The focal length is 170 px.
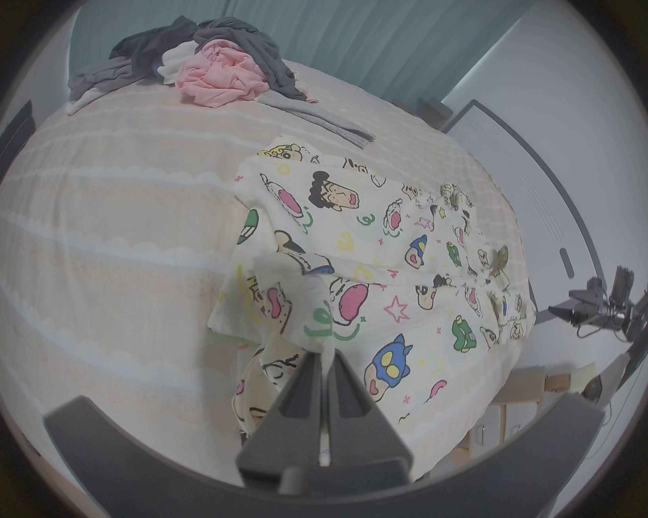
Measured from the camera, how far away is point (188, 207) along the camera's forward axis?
11.9 centimetres

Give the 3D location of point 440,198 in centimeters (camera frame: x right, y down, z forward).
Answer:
(23.4, -12.2, 29.8)

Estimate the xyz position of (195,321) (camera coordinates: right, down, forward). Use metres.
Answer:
(-0.080, 0.040, 0.092)

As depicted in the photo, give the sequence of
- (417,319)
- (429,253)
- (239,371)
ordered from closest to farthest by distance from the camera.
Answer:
(239,371), (417,319), (429,253)

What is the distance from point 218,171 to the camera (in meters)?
0.14

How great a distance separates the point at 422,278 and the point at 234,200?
19.0 centimetres

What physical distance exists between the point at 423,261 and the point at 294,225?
0.565 ft

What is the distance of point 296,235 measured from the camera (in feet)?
0.41

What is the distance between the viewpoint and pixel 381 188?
21.6 centimetres

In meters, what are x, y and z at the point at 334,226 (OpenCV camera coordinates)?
(0.011, -0.032, 0.171)

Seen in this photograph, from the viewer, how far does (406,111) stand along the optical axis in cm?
109.0

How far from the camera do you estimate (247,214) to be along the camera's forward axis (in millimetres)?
138

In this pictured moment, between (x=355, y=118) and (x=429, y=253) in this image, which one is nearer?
(x=429, y=253)

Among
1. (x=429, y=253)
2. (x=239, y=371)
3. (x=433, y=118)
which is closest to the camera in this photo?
(x=239, y=371)

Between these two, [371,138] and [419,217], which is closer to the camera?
[419,217]

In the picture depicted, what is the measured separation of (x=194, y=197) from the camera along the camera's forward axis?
124 mm

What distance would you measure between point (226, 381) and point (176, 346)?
0.123ft

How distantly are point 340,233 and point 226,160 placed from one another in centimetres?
14.2

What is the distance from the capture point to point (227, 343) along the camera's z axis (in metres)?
0.09

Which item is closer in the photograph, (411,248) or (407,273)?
(407,273)

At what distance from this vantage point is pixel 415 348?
0.406 feet

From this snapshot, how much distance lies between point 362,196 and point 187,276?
0.634 feet

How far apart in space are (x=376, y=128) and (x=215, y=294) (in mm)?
527
